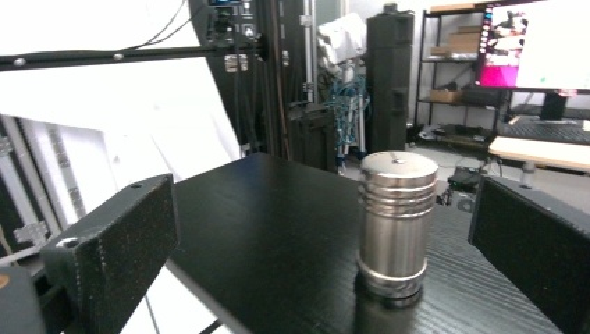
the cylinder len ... 9 centimeters.
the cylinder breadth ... 3 centimeters.
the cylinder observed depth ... 16 centimeters.
